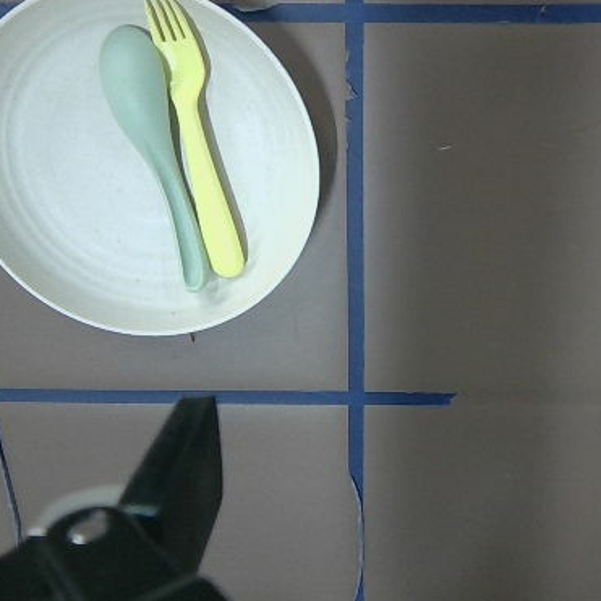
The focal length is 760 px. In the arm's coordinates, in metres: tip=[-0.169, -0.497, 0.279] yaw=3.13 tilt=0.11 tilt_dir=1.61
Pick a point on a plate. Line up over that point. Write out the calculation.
Plate: pixel (44, 183)
Where the gripper would land: (418, 137)
Gap right in the image ≈ -0.216 m
Gap up in the image ≈ -0.022 m
Image right, in the arm's axes = (cos(yaw), sin(yaw)) = (cos(3.13), sin(3.13)) = (-1.000, 0.012)
Image up, in the arm's axes = (-sin(yaw), cos(yaw)) = (-0.012, -1.000)
Move = gap right × image right + gap up × image up = -0.216 × (-1.000, 0.012) + (-0.022) × (-0.012, -1.000) = (0.216, 0.019) m
New position = tip + move = (-0.169, -0.497) + (0.216, 0.019) = (0.047, -0.478) m
Length of the move = √(0.216² + 0.019²) = 0.217 m
Already lined up (within 0.02 m)? 0.217 ≥ 0.02, so no
